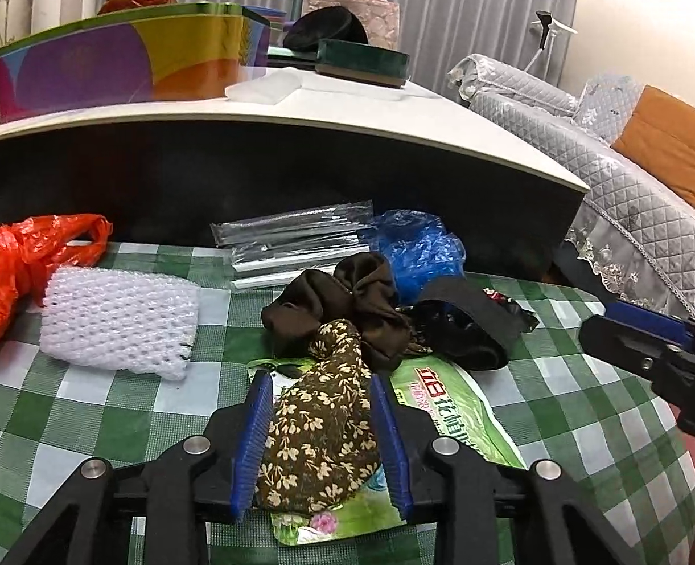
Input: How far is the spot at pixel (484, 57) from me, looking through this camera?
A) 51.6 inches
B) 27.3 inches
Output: A)
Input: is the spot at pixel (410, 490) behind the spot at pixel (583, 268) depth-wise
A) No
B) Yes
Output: A)
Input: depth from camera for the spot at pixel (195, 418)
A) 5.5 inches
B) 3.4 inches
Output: A)
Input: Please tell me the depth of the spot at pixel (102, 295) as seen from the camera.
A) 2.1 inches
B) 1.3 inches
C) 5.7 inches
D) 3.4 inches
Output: C)
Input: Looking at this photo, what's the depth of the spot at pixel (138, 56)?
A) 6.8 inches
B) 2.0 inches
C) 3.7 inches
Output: A)
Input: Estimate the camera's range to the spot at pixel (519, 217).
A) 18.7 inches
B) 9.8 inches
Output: B)
